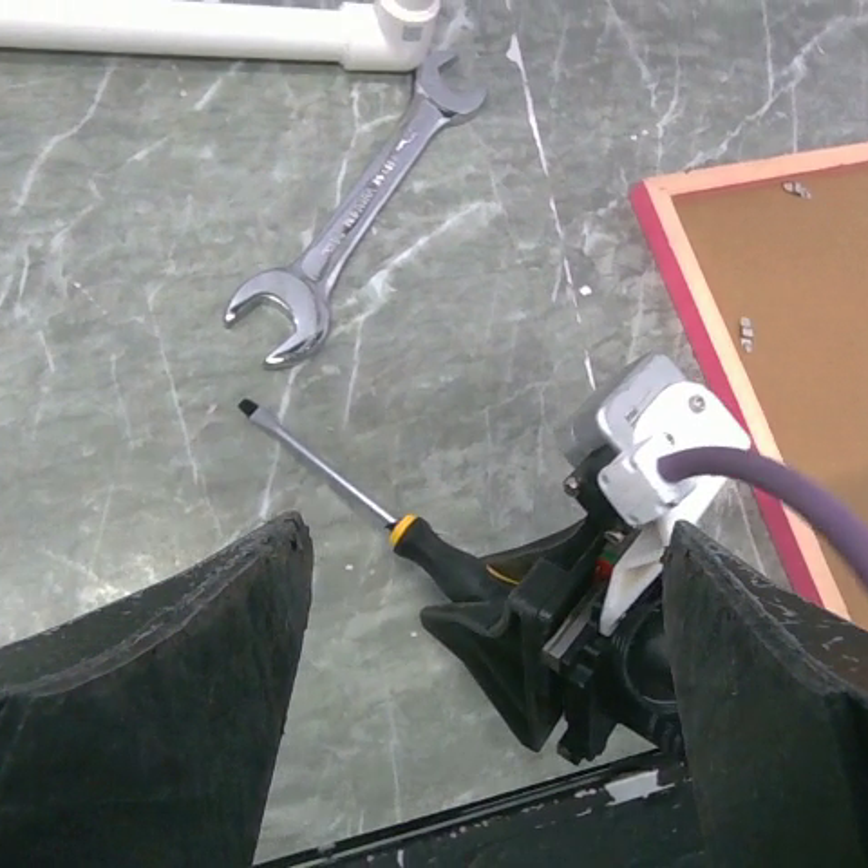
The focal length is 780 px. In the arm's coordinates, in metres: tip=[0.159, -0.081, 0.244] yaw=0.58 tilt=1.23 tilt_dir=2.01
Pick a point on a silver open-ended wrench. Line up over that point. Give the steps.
Silver open-ended wrench: pixel (364, 199)
Going straight down, the gripper lands at: (321, 622)
Offset right in the picture: about 0.001 m
Offset up in the picture: about 0.223 m
Picture right, in the arm's axes = (cos(yaw), sin(yaw)) = (cos(0.58), sin(0.58)) = (0.836, 0.548)
Picture up, in the arm's axes = (-sin(yaw), cos(yaw)) = (-0.548, 0.836)
Move = offset right * picture right + offset up * picture up = 0.001 * (0.836, 0.548) + 0.223 * (-0.548, 0.836) = (-0.121, 0.187) m
New position = tip + move = (0.159, -0.081) + (-0.121, 0.187) = (0.038, 0.106) m
Length of the move = sqrt((-0.121)^2 + 0.187^2) = 0.223 m
Lined up to begin with (within 0.02 m)? 0.223 >= 0.02, so no
